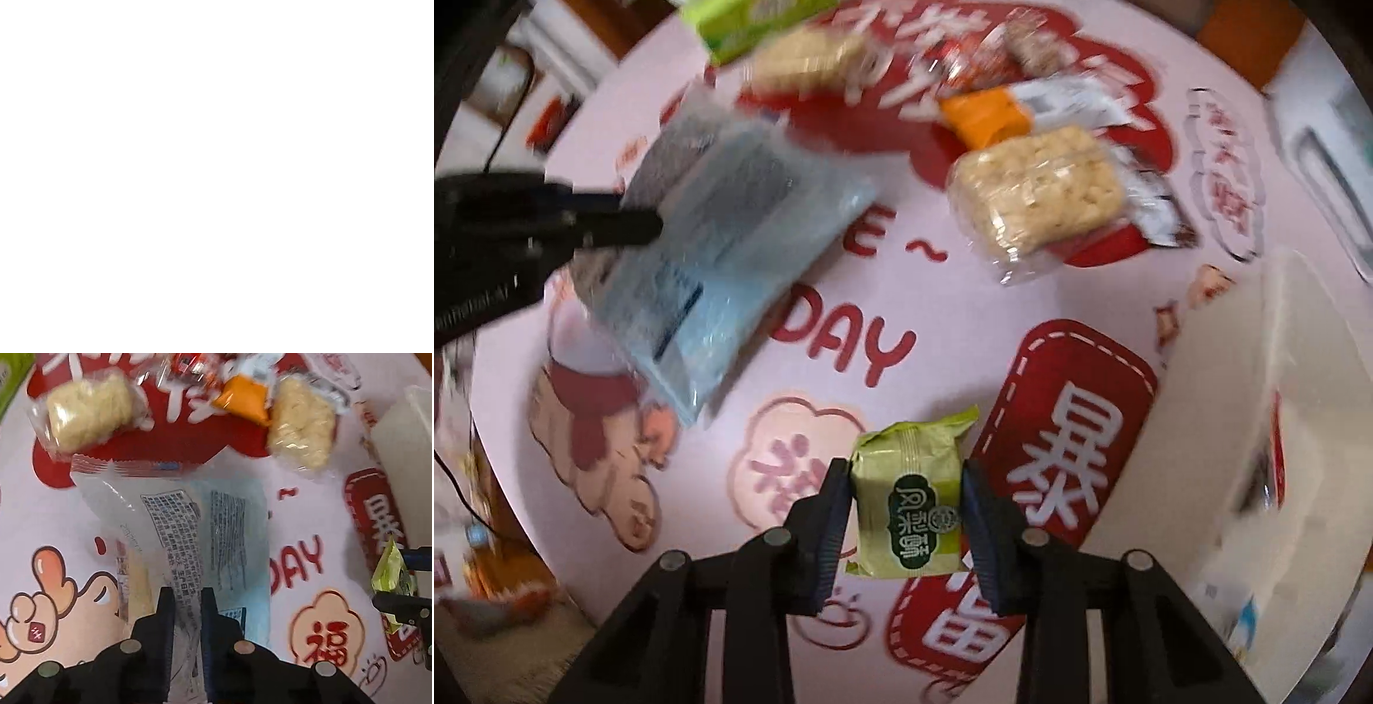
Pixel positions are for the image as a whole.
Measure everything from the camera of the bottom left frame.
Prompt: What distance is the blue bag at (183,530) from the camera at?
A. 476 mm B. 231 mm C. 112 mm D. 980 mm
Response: C.

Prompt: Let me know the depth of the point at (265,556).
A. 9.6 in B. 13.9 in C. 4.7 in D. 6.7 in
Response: D.

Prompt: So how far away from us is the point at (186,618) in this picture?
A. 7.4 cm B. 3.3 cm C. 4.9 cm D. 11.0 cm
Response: D.

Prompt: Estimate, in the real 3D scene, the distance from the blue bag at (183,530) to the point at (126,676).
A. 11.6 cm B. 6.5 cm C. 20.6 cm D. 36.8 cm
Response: B.

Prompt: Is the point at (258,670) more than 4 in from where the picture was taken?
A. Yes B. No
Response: B.

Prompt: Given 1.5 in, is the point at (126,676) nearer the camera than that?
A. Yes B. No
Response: B.

